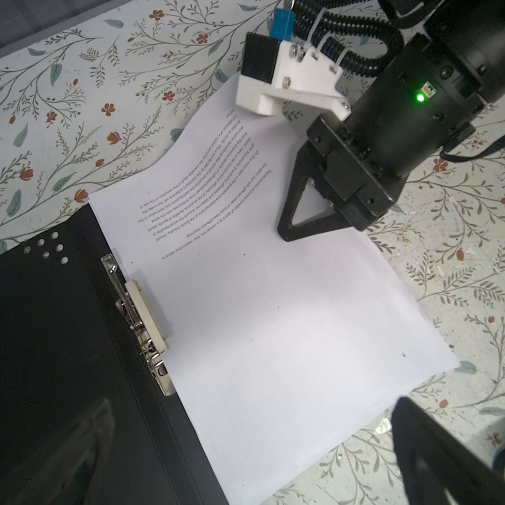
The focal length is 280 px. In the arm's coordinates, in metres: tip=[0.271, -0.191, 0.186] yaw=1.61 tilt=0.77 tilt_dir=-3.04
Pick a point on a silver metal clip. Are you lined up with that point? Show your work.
Silver metal clip: at (134, 307)
Going straight down, the gripper lands at: (260, 373)
Error right in the image: about -0.116 m
Error up in the image: about 0.055 m
Image right, in the arm's axes = (cos(yaw), sin(yaw)) = (cos(1.61), sin(1.61)) = (-0.039, 0.999)
Image up, in the arm's axes = (-sin(yaw), cos(yaw)) = (-0.999, -0.039)
Move = error right * image right + error up * image up = -0.116 * (-0.039, 0.999) + 0.055 * (-0.999, -0.039) = (-0.050, -0.118) m
Target = tip + move = (0.271, -0.191) + (-0.050, -0.118) = (0.221, -0.309) m
Distance to move = sqrt((-0.050)^2 + (-0.118)^2) = 0.128 m
Lined up (within 0.02 m)? 0.128 >= 0.02, so no
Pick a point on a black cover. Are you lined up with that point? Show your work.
Black cover: at (10, 358)
Going straight down, the gripper lands at: (260, 373)
Error right in the image: about -0.240 m
Error up in the image: about 0.013 m
Image right, in the arm's axes = (cos(yaw), sin(yaw)) = (cos(1.61), sin(1.61)) = (-0.039, 0.999)
Image up, in the arm's axes = (-sin(yaw), cos(yaw)) = (-0.999, -0.039)
Move = error right * image right + error up * image up = -0.240 * (-0.039, 0.999) + 0.013 * (-0.999, -0.039) = (-0.004, -0.240) m
Target = tip + move = (0.271, -0.191) + (-0.004, -0.240) = (0.267, -0.431) m
Distance to move = sqrt((-0.004)^2 + (-0.240)^2) = 0.240 m
Lined up (within 0.02 m)? 0.240 >= 0.02, so no
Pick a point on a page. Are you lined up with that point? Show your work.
Page: at (288, 367)
Going straight down, the gripper lands at: (260, 373)
Error right in the image: about 0.026 m
Error up in the image: about 0.004 m
Image right, in the arm's axes = (cos(yaw), sin(yaw)) = (cos(1.61), sin(1.61)) = (-0.039, 0.999)
Image up, in the arm's axes = (-sin(yaw), cos(yaw)) = (-0.999, -0.039)
Move = error right * image right + error up * image up = 0.026 * (-0.039, 0.999) + 0.004 * (-0.999, -0.039) = (-0.005, 0.026) m
Target = tip + move = (0.271, -0.191) + (-0.005, 0.026) = (0.266, -0.165) m
Distance to move = sqrt((-0.005)^2 + 0.026^2) = 0.026 m
Lined up (within 0.02 m)? 0.026 >= 0.02, so no
